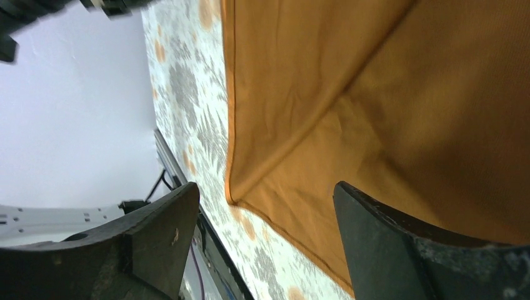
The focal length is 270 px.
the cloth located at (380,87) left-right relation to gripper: right
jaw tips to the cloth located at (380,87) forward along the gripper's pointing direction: 29 millimetres
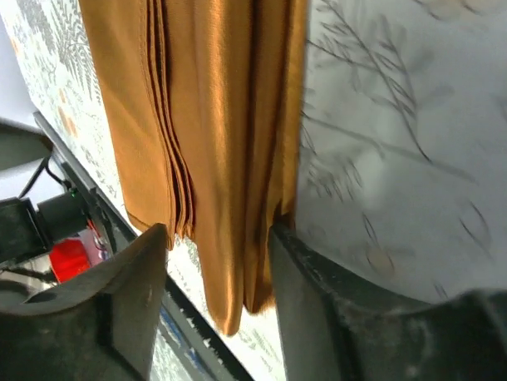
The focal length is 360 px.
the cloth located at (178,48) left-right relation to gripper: left
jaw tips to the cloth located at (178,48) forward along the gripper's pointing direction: 61 millimetres
